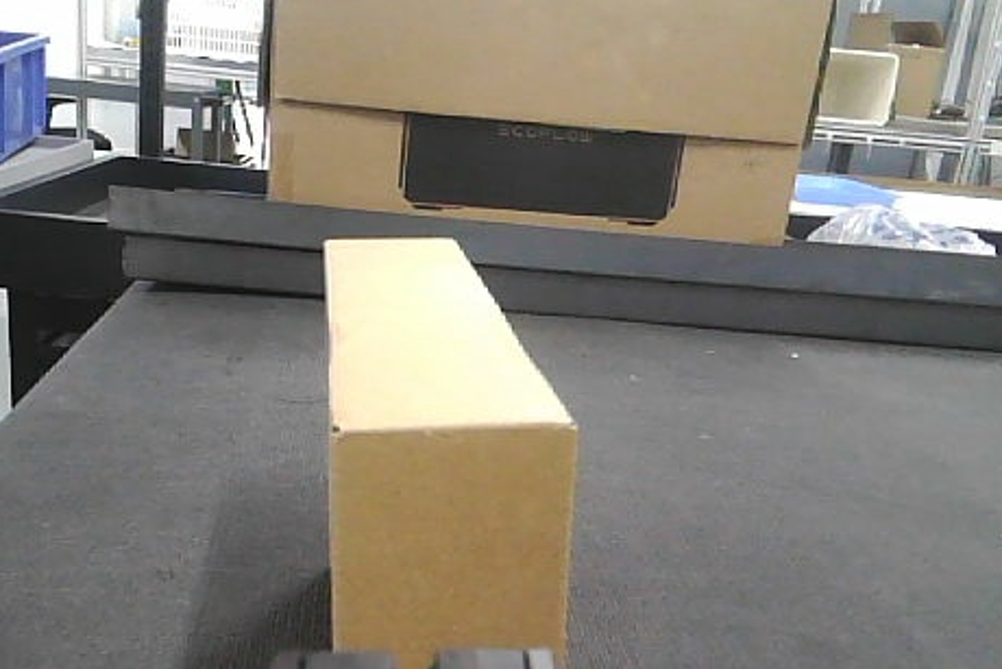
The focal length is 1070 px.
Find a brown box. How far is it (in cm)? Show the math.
Pixel: (454, 441)
Edge pixels: (331, 470), (575, 466)
Apparent size = √((575 − 331)² + (470 − 466)²) = 244 px
Real size ≈ 5.5 cm
Distance = focal length × real size ÷ apparent size = 1070 × 5.5 ÷ 244 = 24.1 cm
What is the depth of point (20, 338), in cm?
146.6
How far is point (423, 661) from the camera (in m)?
0.26
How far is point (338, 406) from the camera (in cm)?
24.9
